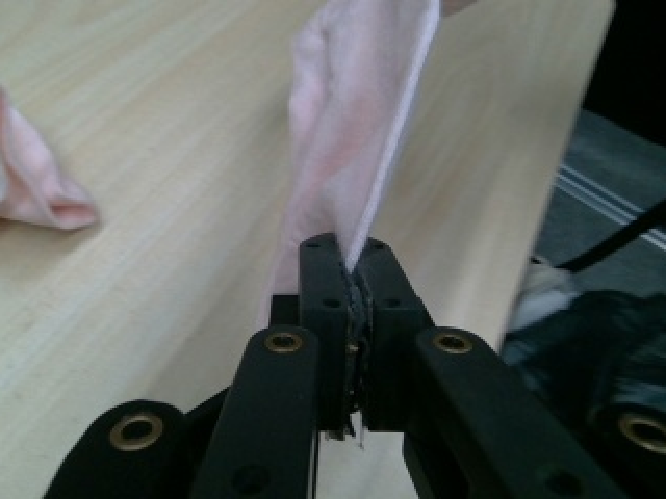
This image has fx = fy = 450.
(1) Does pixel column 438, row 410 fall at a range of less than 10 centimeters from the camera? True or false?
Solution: true
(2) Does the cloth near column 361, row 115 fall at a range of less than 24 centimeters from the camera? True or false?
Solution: true
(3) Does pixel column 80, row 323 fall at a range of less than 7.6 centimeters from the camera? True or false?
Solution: false
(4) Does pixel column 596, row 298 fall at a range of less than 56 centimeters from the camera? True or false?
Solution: true
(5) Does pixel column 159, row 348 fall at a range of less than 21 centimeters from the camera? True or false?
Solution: true
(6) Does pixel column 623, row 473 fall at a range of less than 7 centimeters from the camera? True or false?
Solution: true
